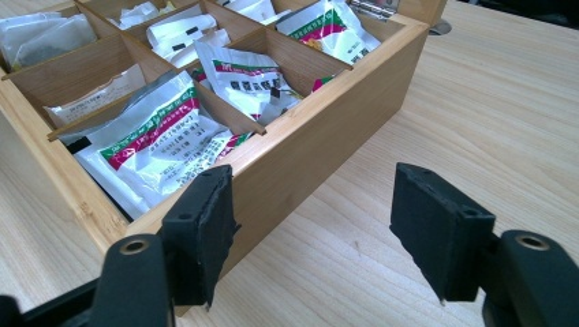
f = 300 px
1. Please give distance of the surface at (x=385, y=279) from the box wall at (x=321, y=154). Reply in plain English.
Looks like 3.2 inches.
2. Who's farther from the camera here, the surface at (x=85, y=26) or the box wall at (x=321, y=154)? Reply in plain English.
The surface at (x=85, y=26) is further away.
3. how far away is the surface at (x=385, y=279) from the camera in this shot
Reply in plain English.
Estimated at 6.6 inches.
